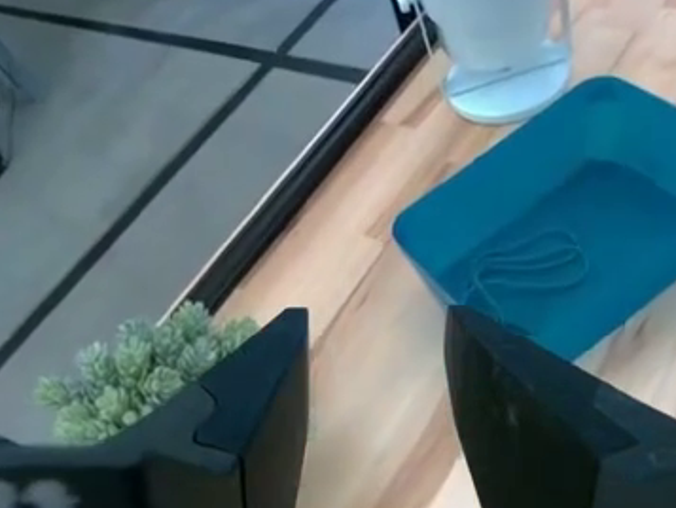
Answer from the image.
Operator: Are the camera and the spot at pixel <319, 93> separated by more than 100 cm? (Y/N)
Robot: Y
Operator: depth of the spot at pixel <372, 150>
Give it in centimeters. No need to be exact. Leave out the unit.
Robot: 55
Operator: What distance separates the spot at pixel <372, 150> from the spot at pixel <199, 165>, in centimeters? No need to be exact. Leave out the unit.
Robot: 165
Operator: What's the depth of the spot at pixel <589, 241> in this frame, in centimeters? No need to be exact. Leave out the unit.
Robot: 41
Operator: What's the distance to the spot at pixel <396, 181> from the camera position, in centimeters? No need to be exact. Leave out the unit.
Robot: 51
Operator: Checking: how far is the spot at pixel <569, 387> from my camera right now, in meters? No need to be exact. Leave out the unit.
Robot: 0.08
